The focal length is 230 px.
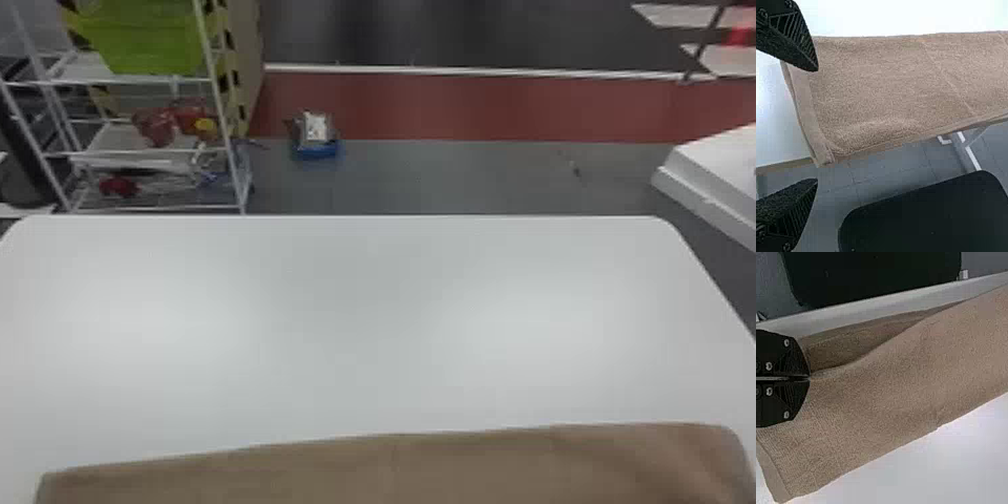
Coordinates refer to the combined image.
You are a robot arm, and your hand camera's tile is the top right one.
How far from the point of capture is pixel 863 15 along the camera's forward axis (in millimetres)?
357

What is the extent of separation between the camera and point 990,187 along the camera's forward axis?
0.78 metres

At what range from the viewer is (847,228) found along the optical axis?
632 mm

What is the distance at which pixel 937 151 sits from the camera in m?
1.24

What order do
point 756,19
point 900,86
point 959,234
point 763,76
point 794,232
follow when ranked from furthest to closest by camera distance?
point 959,234 → point 900,86 → point 763,76 → point 794,232 → point 756,19

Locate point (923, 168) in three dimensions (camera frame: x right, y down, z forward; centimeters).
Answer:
(21.6, 22.0, 116.4)

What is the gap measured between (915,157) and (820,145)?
39.72 inches

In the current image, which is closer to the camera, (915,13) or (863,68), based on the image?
(863,68)

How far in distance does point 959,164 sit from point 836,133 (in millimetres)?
1117

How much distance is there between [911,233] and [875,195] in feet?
1.32

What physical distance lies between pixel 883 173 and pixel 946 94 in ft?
2.78

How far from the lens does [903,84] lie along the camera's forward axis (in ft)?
0.97

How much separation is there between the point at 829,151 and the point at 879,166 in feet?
3.02

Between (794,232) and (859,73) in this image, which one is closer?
(794,232)

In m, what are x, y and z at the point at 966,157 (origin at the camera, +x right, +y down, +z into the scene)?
(0.457, 0.173, 1.189)

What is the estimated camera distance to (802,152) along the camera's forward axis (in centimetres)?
21.9

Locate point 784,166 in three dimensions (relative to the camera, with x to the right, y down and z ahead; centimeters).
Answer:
(-8.8, 3.7, 21.8)

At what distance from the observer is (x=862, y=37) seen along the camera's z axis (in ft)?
1.04

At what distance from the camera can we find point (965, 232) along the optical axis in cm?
67.9

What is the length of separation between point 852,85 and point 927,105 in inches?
3.79

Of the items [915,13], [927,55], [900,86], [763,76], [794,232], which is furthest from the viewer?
[915,13]

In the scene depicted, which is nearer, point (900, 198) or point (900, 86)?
point (900, 86)

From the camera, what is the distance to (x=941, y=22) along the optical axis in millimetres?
406
